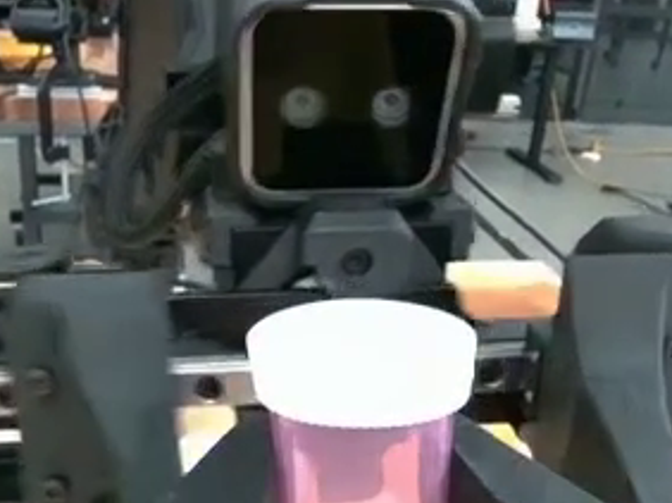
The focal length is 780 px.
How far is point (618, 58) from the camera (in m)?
4.779
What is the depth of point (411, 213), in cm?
17.1
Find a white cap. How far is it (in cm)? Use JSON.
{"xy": [363, 363], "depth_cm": 8.2}
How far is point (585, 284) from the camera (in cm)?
14.2
